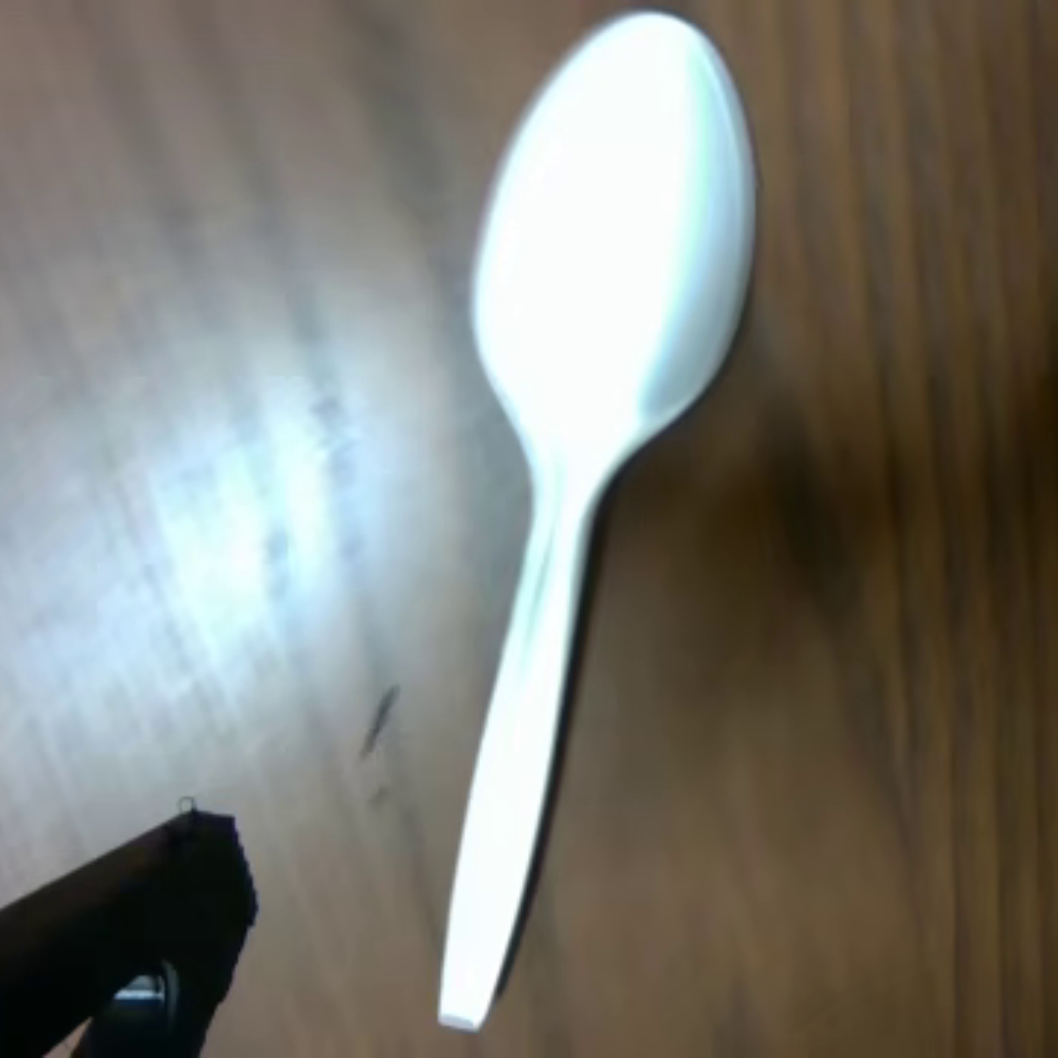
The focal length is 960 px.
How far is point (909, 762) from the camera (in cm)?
16.1
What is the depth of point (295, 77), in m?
0.134
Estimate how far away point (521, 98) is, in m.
0.135
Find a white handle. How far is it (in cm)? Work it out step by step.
Location: (533, 662)
Edges: (479, 745), (551, 760)
Size in the image = sqrt((551 - 479)**2 + (760 - 745)**2) = 74 px
Actual size ~ 1.2 cm
Depth = focal length * actual size / size in the image = 960 * 1.2 / 74 = 15.6 cm
